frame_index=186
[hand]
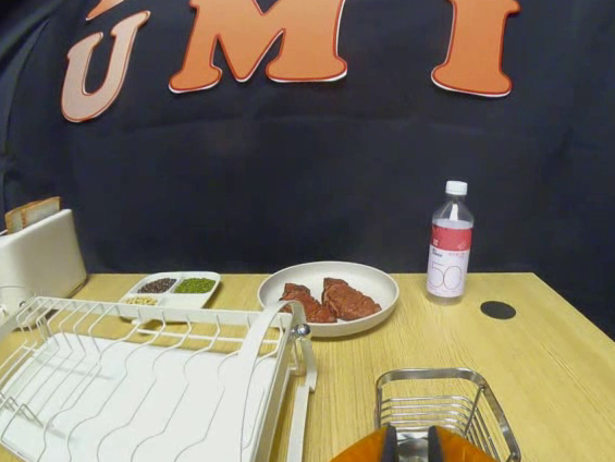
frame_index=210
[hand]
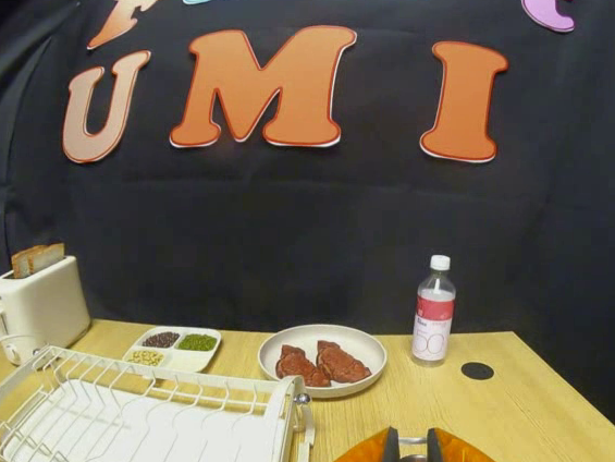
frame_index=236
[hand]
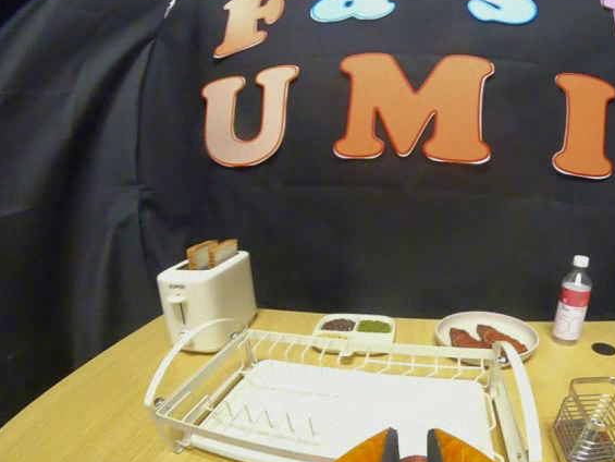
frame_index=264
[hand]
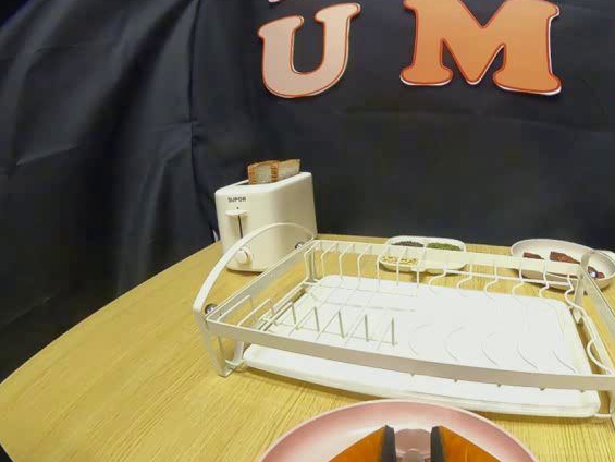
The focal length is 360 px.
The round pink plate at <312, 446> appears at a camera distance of 0.212 metres.
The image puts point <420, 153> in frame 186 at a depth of 0.602 metres.
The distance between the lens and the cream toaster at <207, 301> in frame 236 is 0.573 metres.
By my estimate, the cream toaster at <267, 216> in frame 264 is 0.557 metres from the camera.
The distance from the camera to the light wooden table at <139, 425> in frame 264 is 0.270 metres.
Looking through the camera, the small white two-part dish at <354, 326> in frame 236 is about 0.660 metres away.
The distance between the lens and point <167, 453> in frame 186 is 0.221 metres.
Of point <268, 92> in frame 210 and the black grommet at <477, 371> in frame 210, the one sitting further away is point <268, 92> in frame 210.
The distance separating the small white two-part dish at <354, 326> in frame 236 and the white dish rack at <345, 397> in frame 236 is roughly 0.233 metres.
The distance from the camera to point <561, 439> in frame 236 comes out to 0.246 metres.
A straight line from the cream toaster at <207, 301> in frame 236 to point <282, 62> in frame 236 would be 0.679 metres long.
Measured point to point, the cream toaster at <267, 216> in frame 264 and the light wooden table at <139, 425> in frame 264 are 0.382 metres apart.
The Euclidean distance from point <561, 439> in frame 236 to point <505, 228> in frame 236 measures 0.552 metres.
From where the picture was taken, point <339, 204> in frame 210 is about 0.662 metres away.
